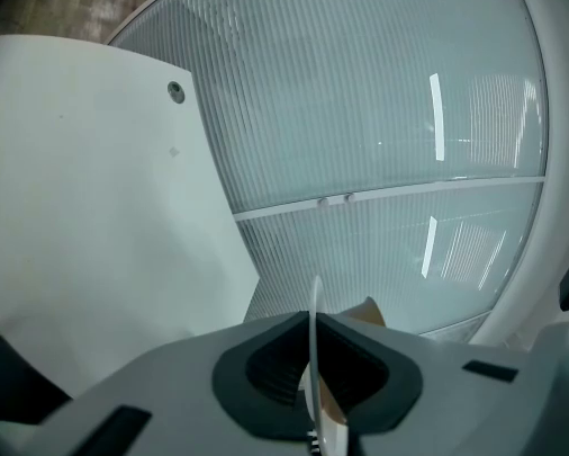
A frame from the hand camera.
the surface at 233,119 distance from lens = 0.546 m.
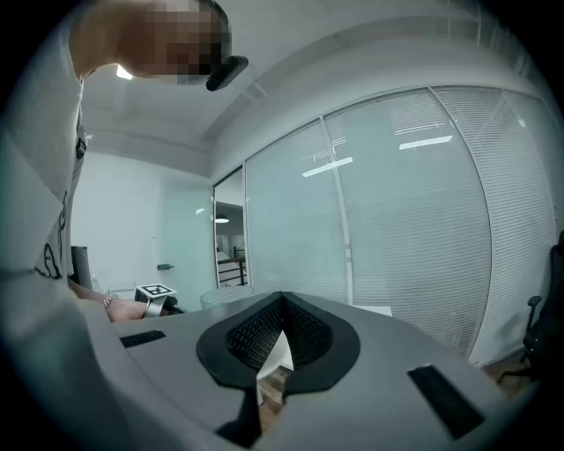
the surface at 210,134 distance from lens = 2.245 m.
